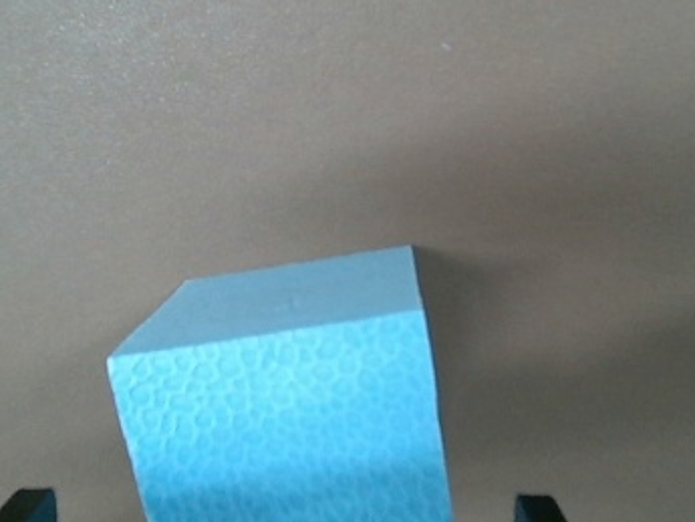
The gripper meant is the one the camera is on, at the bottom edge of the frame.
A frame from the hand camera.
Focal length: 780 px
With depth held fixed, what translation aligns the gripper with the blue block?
left by 0.1 centimetres / up by 3.4 centimetres
